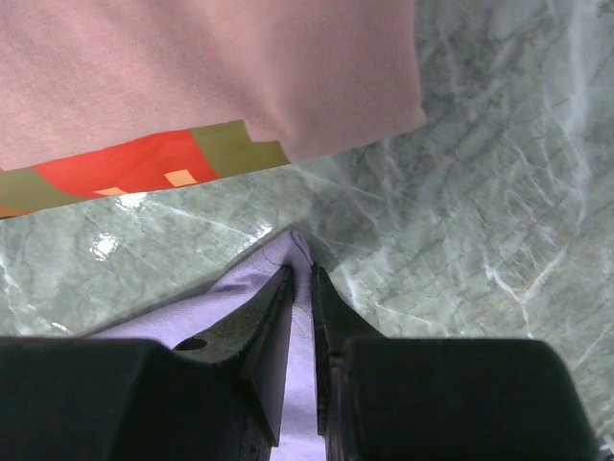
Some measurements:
From the camera's viewpoint, is the spot at <363, 128> closer in than the spot at <380, 256>? (yes/no)
Yes.

Check which of the spot at <131, 410> and the spot at <342, 101> is farther from the camera.
spot at <342, 101>

What is the distance between the camera and the spot at <182, 442> in centimetres? Number only.
4.4

Camera-to-spot at <106, 168> range in centimetres? Number only.
9.5

So how far away from us is the spot at <3, 170> in this picture in centimetres? Number only.
9.2

How far from the spot at <182, 442> is the spot at <342, 101> in centimetres? Number only.
7.0

The spot at <106, 168> to the spot at <363, 128>, how far in centimetres? Number only.
6.5

